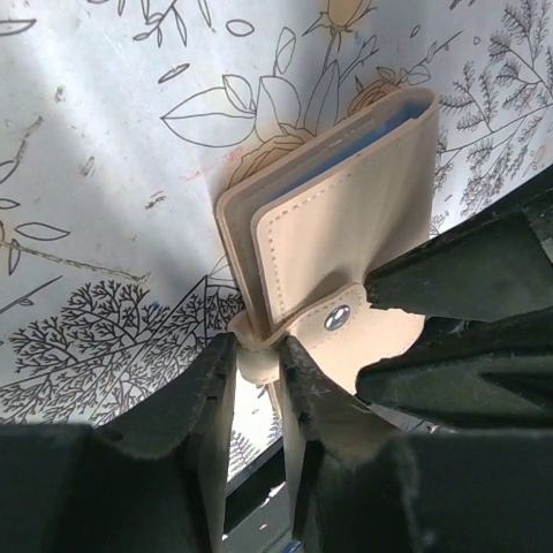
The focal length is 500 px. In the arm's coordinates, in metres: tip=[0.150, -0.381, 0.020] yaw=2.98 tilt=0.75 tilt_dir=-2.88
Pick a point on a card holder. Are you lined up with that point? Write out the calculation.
Card holder: pixel (326, 213)
Going straight down, the gripper lands at: (255, 344)
Offset right in the picture ~ 0.020 m
Offset up in the picture ~ 0.039 m
Picture right, in the arm's axes = (cos(yaw), sin(yaw)) = (cos(2.98), sin(2.98)) = (-0.987, 0.161)
Picture up, in the arm's axes = (-sin(yaw), cos(yaw)) = (-0.161, -0.987)
Move = offset right * picture right + offset up * picture up = 0.020 * (-0.987, 0.161) + 0.039 * (-0.161, -0.987) = (-0.026, -0.035) m
Goal = tip + move = (0.150, -0.381) + (-0.026, -0.035) = (0.124, -0.416) m
Distance to move = sqrt((-0.026)**2 + (-0.035)**2) = 0.044 m
Lined up (within 0.02 m)? 0.044 >= 0.02, so no
